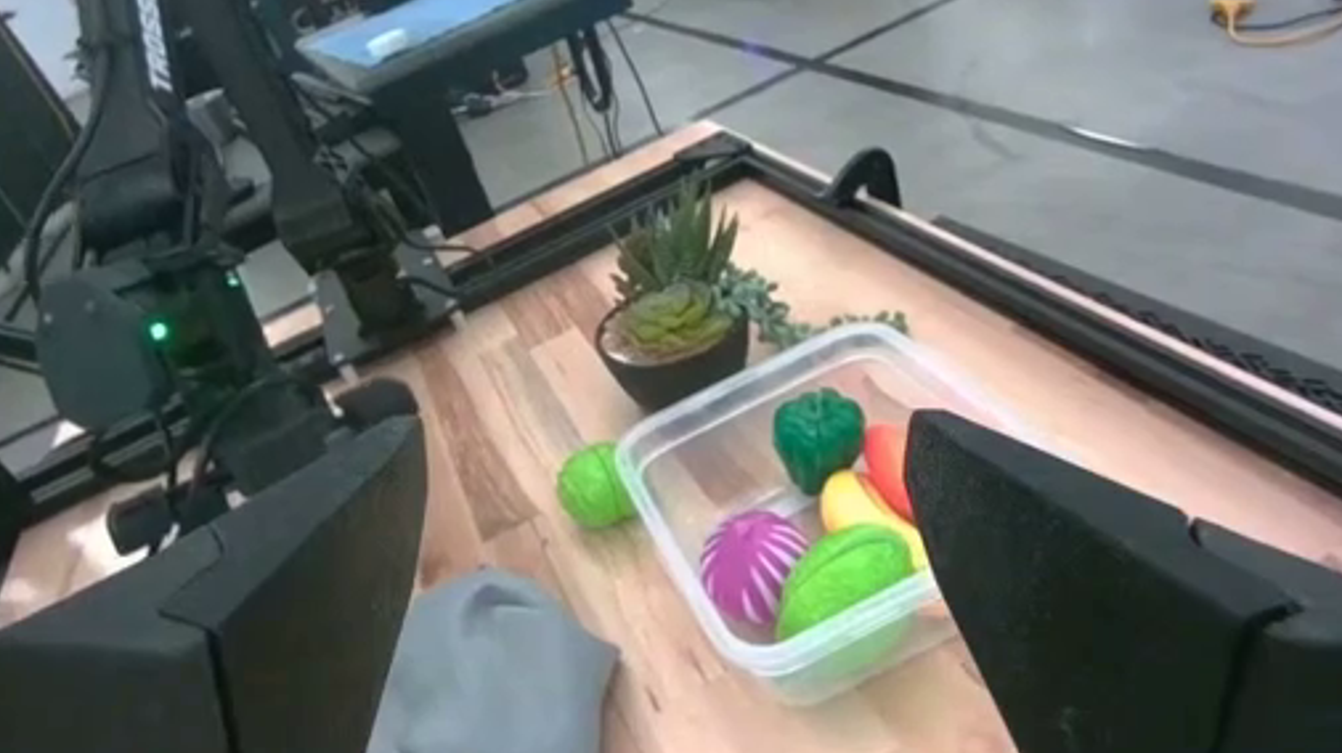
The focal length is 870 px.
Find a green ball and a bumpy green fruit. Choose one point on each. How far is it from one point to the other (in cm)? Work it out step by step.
Green ball: pixel (598, 505), depth ≈ 49.2 cm
Bumpy green fruit: pixel (815, 422), depth ≈ 45.3 cm
Offset in the image plane ≈ 12.5 cm
Depth offset = 49.2 - 45.3 = 3.9 cm
Distance = √(offset in the image plane² + depth offset²) = √(12.5² + 3.9²) = 13.1 cm
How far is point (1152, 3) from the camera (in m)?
2.83
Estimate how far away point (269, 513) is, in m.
0.08
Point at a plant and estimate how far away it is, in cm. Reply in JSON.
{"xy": [674, 250], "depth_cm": 56.3}
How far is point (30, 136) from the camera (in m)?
4.40
